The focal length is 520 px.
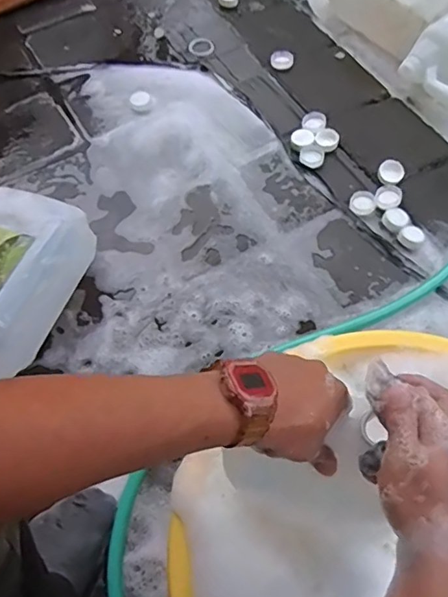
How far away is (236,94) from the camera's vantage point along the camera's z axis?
1.139 metres

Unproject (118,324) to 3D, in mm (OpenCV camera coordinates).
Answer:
(-174, 45, 871)

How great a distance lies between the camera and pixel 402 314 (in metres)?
0.831

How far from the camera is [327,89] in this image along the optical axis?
1110mm

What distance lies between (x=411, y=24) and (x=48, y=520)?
1.145 m

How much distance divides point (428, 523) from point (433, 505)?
1.3 cm

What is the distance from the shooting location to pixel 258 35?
125.5 centimetres

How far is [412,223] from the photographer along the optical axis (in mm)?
914

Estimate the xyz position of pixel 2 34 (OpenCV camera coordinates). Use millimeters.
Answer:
(-529, -627, 1349)

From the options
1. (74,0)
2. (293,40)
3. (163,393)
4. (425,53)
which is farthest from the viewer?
(74,0)

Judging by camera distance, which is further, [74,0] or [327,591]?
[74,0]

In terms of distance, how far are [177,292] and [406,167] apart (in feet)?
1.632

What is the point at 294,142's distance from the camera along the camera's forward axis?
1029 mm

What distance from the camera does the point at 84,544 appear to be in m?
0.672

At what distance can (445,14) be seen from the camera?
108.4 centimetres

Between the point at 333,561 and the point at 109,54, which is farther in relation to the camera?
the point at 109,54

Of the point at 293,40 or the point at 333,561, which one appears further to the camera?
the point at 293,40

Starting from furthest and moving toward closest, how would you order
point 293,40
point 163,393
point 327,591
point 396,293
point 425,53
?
point 293,40, point 425,53, point 396,293, point 327,591, point 163,393

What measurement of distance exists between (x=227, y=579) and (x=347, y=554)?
124mm

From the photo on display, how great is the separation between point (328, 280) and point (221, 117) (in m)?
0.452

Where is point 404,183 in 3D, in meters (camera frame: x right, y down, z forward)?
(0.336, -0.213, 0.968)

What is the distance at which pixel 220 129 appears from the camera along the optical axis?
109.3 centimetres

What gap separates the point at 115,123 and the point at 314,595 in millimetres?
972
